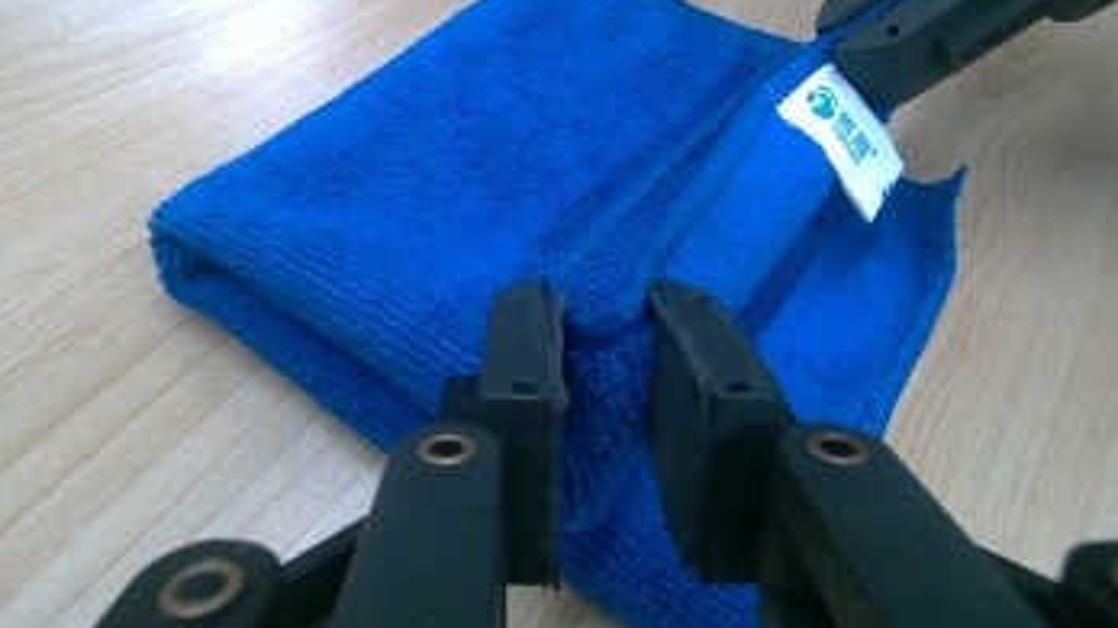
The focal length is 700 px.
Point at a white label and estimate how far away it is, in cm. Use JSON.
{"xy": [826, 111], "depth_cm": 15.6}
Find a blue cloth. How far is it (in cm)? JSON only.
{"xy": [565, 146], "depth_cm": 17.3}
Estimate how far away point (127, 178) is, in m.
0.18
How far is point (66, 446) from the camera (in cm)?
13.9
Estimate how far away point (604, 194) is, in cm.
16.7
